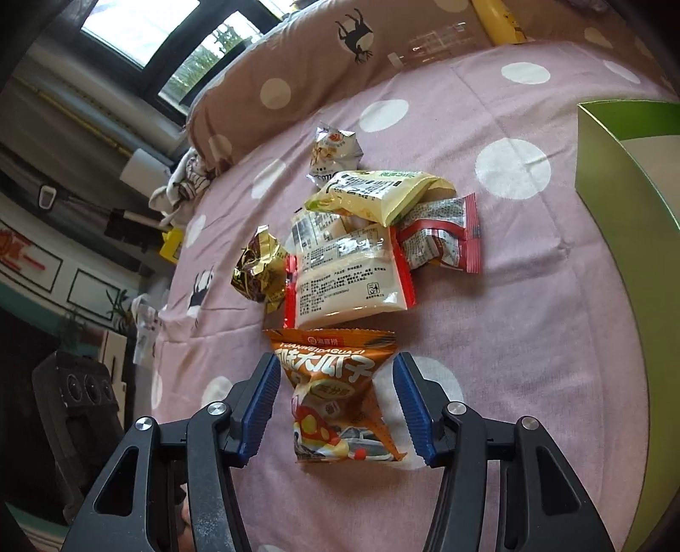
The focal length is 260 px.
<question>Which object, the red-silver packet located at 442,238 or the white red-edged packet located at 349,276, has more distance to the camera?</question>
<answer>white red-edged packet</answer>
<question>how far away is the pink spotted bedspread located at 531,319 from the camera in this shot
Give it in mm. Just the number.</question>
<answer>118</answer>
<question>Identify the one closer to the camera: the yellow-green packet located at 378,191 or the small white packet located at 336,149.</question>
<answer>yellow-green packet</answer>
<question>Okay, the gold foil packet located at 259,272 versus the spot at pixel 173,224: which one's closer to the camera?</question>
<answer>gold foil packet located at 259,272</answer>
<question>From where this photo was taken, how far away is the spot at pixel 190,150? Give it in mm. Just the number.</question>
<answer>570</answer>
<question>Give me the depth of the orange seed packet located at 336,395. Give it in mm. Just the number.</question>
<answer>128</answer>
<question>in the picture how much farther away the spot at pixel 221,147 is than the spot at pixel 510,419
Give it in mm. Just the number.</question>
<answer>400</answer>
